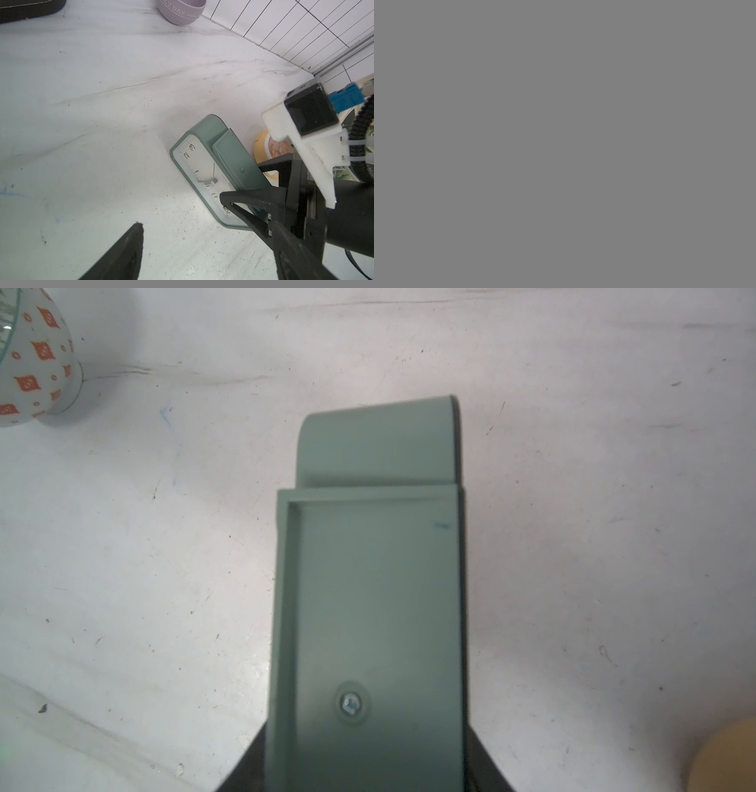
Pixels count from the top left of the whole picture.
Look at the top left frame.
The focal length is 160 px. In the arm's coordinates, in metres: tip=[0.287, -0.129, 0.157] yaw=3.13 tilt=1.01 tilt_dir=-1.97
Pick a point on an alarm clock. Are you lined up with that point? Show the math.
Alarm clock: at (200, 162)
Spot straight below the gripper: (148, 223)
Offset right in the picture ≈ 0.046 m
Offset up in the picture ≈ 0.071 m
Picture right, in the arm's axes = (cos(yaw), sin(yaw)) = (cos(3.13), sin(3.13)) = (-1.000, 0.012)
Picture up, in the arm's axes = (-sin(yaw), cos(yaw)) = (-0.012, -1.000)
Move = offset right * picture right + offset up * picture up = 0.046 * (-1.000, 0.012) + 0.071 * (-0.012, -1.000) = (-0.047, -0.070) m
Target = tip + move = (0.287, -0.129) + (-0.047, -0.070) = (0.240, -0.199) m
Distance to move = sqrt((-0.047)^2 + (-0.070)^2) = 0.084 m
Lined up (within 0.02 m)? 0.084 >= 0.02, so no
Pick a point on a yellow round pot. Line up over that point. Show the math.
Yellow round pot: at (262, 145)
Spot straight below the gripper: (148, 223)
Offset right in the picture ≈ 0.200 m
Offset up in the picture ≈ 0.133 m
Picture right, in the arm's axes = (cos(yaw), sin(yaw)) = (cos(3.13), sin(3.13)) = (-1.000, 0.012)
Picture up, in the arm's axes = (-sin(yaw), cos(yaw)) = (-0.012, -1.000)
Move = offset right * picture right + offset up * picture up = 0.200 * (-1.000, 0.012) + 0.133 * (-0.012, -1.000) = (-0.202, -0.131) m
Target = tip + move = (0.287, -0.129) + (-0.202, -0.131) = (0.085, -0.260) m
Distance to move = sqrt((-0.202)^2 + (-0.131)^2) = 0.241 m
Lined up to begin with (within 0.02 m)? 0.241 >= 0.02, so no
